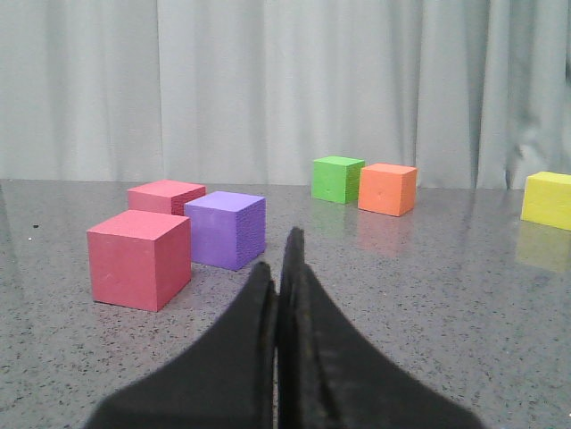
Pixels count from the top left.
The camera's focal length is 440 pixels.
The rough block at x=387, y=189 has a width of 8 centimeters.
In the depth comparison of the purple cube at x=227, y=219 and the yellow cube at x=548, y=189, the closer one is the purple cube.
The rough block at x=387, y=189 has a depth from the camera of 60 centimeters.
